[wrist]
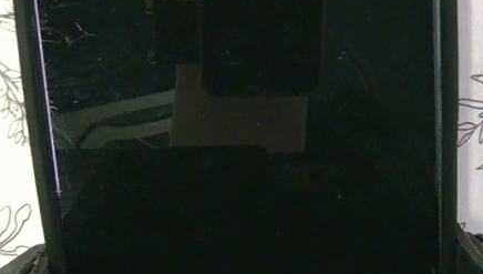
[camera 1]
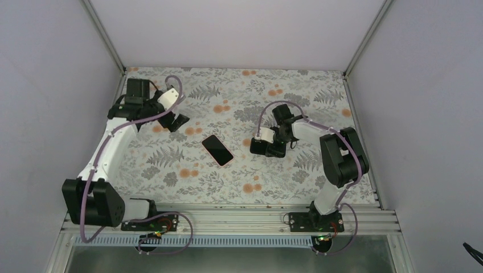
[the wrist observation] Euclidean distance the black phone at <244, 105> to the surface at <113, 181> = 2.9 centimetres.
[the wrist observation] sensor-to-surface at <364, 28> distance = 8.7 centimetres.
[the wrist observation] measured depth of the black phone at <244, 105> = 9.0 centimetres.
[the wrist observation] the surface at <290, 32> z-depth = 8.7 centimetres.
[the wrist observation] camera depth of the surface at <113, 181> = 9.3 centimetres.
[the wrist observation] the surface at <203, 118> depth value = 9.0 centimetres.
